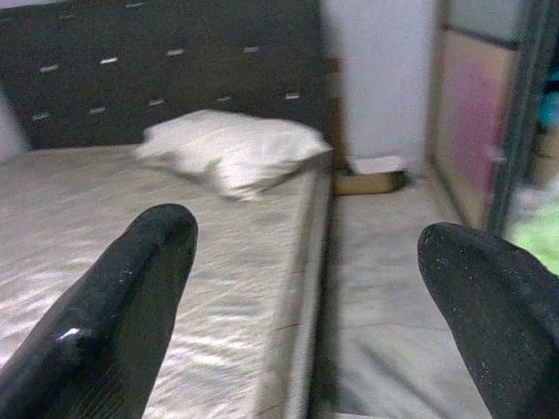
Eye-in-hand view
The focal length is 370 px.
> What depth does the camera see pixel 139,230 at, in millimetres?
The camera is 82 millimetres from pixel 139,230.
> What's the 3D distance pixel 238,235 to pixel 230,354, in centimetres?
Around 32.1 centimetres.
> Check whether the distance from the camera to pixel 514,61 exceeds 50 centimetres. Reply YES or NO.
YES
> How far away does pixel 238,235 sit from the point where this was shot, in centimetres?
Approximately 82.7 centimetres.
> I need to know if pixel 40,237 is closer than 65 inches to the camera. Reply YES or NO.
YES
